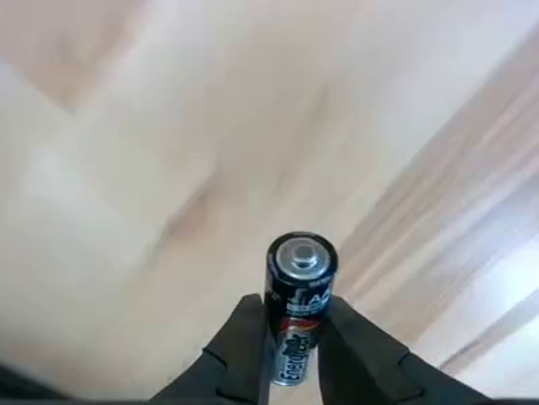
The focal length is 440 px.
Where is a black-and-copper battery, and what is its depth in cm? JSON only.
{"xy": [295, 287], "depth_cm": 8.4}
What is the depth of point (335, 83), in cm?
12.9
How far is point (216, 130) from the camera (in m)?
0.132
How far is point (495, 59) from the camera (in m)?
0.130
